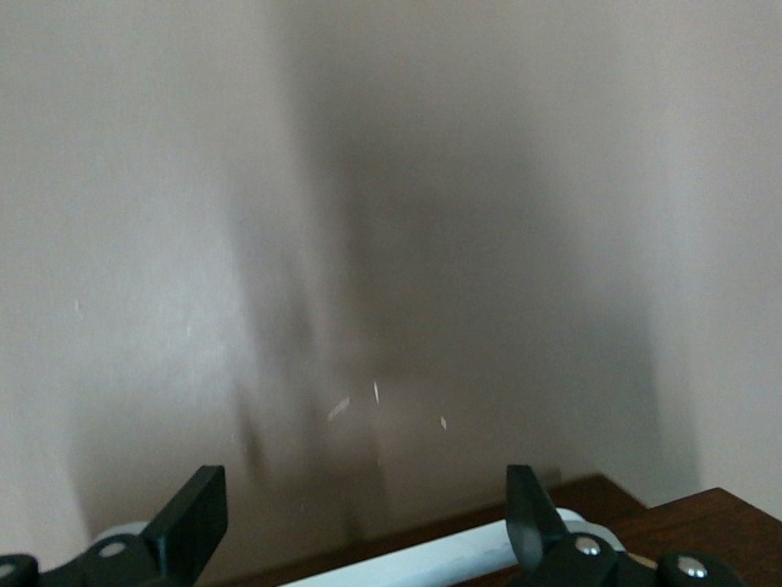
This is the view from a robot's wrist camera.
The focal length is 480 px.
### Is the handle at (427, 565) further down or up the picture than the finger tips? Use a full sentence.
In the picture, the handle at (427, 565) appears further down.

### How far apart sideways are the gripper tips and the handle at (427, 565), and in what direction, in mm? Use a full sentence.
Lining my fingers up with the handle at (427, 565) takes a sideways move of 23 millimetres to the right.

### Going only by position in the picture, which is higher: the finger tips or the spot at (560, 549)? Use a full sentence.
In the picture, the finger tips appear higher than the spot at (560, 549).

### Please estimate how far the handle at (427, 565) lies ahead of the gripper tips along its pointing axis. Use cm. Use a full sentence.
The along-axis distance from the fingertips to the handle at (427, 565) works out to 2.0 centimetres.

